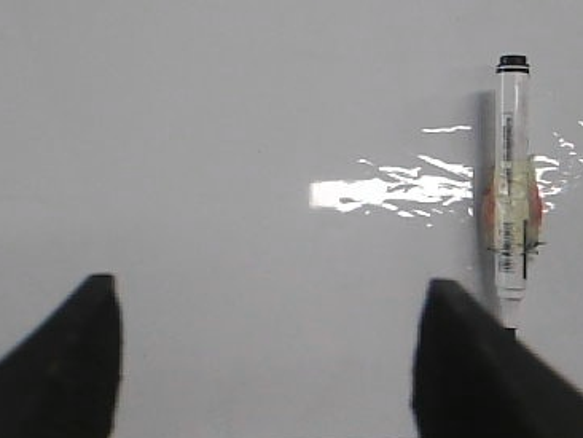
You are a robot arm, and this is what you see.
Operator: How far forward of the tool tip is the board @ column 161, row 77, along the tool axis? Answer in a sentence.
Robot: Moving straight along its axis, the tool tip reaches the level of the board @ column 161, row 77 after 28.7 cm.
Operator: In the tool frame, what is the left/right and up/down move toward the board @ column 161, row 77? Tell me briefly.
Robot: Shift 5.2 cm left and 5.5 cm down.
